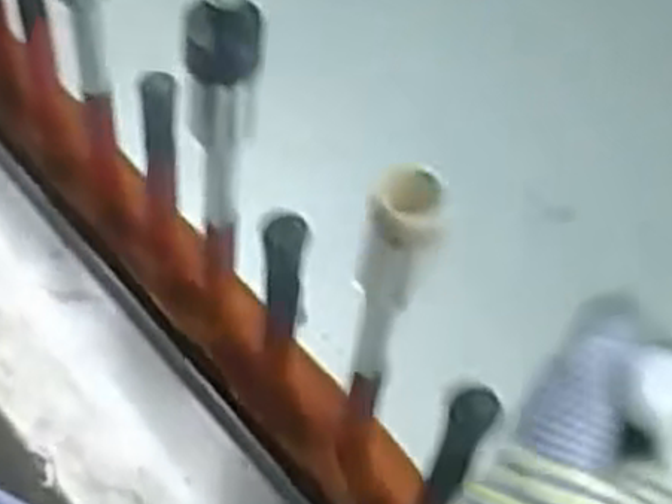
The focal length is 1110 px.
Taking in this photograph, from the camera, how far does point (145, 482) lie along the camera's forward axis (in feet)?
1.88

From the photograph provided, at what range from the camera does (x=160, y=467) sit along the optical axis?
57.6cm

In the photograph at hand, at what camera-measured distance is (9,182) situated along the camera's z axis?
2.162ft

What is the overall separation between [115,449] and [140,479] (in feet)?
0.07

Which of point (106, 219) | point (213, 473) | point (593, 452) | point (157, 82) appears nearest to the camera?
point (593, 452)

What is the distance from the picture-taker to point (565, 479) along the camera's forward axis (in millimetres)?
314

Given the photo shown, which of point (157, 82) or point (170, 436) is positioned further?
point (170, 436)

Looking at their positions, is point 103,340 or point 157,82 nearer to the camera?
point 157,82

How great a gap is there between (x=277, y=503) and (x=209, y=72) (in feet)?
0.77

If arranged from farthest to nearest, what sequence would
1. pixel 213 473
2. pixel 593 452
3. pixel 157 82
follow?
1. pixel 213 473
2. pixel 157 82
3. pixel 593 452

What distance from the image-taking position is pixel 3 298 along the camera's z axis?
619 millimetres

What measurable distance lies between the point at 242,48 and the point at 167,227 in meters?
0.21

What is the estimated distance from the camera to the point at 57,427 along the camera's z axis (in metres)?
0.59

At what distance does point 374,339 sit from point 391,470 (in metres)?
0.11

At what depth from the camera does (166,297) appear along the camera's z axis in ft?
1.99

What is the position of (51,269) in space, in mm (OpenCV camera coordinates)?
(-164, 10, 636)

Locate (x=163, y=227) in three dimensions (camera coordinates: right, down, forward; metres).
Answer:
(-0.095, -0.014, 0.611)

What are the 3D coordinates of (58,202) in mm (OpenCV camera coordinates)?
(-163, -29, 649)

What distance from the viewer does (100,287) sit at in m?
0.63

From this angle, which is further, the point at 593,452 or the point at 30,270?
the point at 30,270

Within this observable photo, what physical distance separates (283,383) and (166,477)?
0.08 m

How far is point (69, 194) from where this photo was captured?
64.9 cm

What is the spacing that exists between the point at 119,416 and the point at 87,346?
1.80 inches
